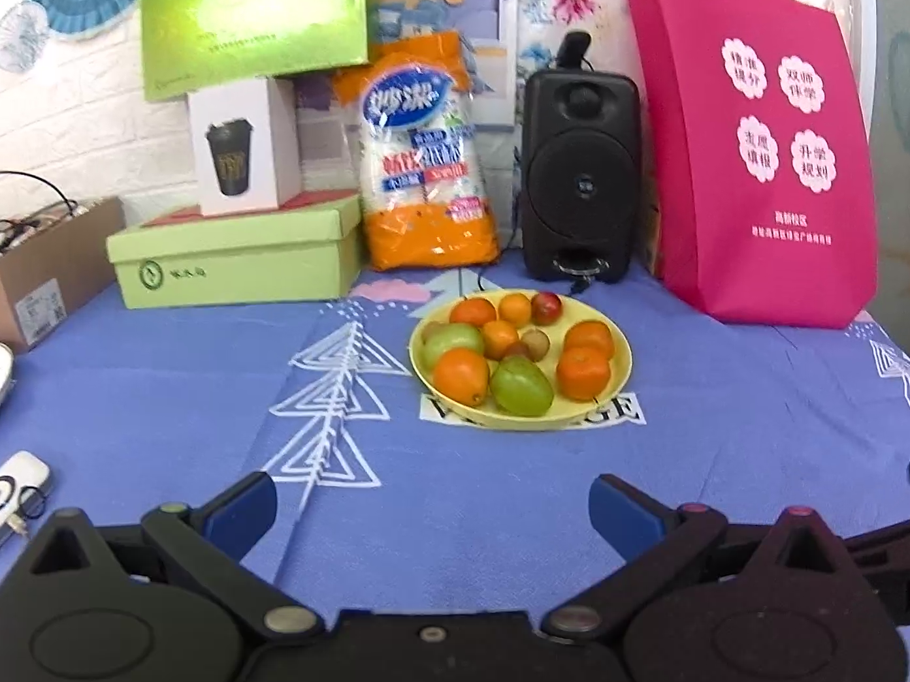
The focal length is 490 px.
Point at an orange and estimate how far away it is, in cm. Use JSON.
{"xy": [462, 372], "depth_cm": 34.3}
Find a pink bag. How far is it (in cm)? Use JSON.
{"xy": [763, 154], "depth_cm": 39.8}
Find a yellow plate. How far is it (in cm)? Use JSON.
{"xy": [563, 413], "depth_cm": 34.7}
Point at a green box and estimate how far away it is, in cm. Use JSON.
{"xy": [233, 4], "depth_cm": 39.0}
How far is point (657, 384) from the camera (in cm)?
36.9
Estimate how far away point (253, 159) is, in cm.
46.3
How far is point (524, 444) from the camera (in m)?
0.323
